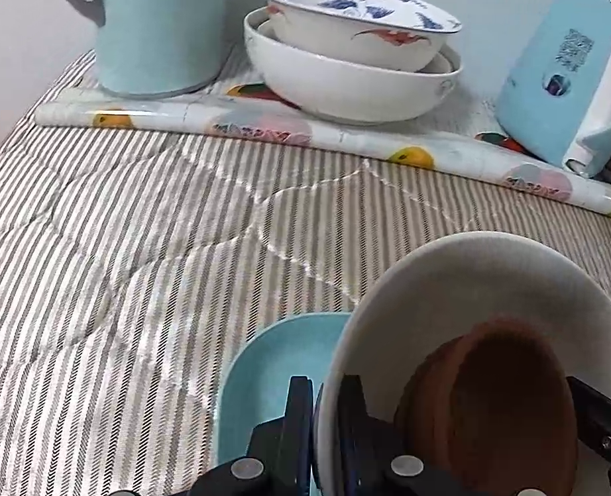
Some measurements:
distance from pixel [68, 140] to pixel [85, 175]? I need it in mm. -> 56
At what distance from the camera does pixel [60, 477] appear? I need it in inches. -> 6.0
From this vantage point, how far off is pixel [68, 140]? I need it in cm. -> 29.6
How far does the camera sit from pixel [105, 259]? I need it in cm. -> 23.4
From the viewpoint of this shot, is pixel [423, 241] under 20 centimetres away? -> No
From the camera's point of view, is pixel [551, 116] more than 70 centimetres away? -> No
